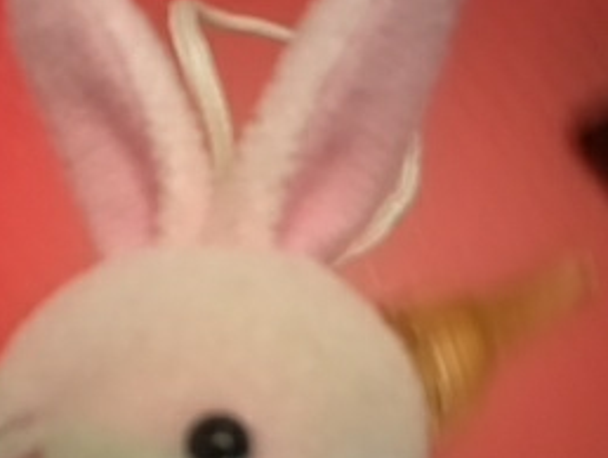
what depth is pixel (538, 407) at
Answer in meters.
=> Roughly 0.210 m.
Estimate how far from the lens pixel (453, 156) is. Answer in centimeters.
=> Around 22.2 cm.
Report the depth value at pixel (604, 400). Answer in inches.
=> Close to 8.3 in.
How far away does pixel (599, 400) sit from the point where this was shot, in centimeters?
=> That's 21.2 cm.
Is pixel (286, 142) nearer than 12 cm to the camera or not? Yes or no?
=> Yes.
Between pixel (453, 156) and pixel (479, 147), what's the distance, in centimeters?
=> Best guess: 0.8 cm.
